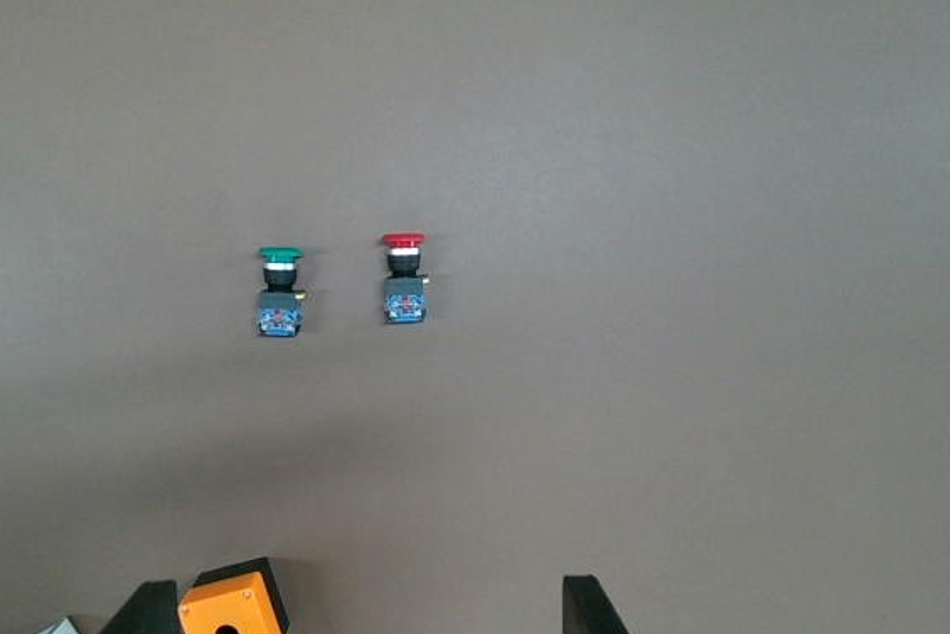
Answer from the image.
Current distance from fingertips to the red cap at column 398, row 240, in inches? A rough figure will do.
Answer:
17 inches
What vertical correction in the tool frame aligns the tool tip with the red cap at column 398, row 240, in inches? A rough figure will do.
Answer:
4 inches up
